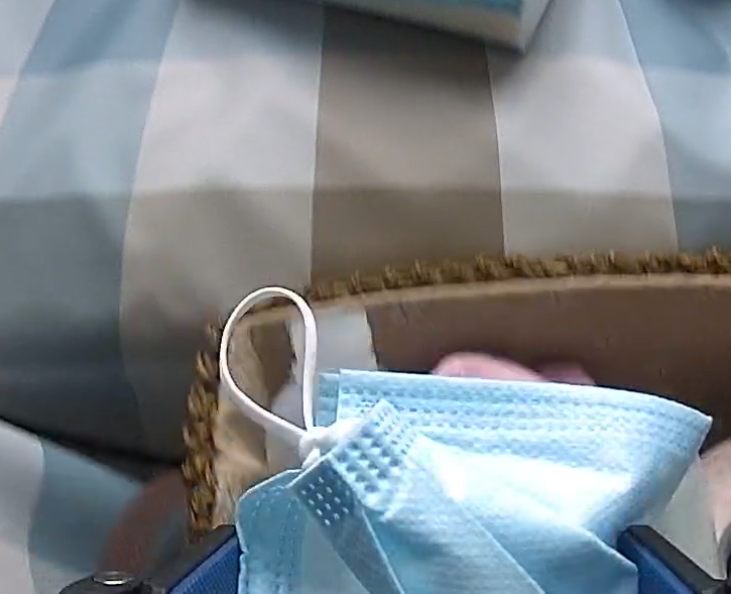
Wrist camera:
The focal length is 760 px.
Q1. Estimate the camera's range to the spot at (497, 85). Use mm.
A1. Approximately 266 millimeters.

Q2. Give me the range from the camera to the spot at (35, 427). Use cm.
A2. About 23.9 centimeters.

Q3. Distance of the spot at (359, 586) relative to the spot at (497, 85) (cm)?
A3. Looks like 20.0 centimeters.

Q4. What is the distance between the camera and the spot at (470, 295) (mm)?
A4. Its depth is about 215 millimeters.

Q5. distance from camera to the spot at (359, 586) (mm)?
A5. 117 millimeters, roughly.

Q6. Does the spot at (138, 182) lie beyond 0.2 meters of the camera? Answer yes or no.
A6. yes

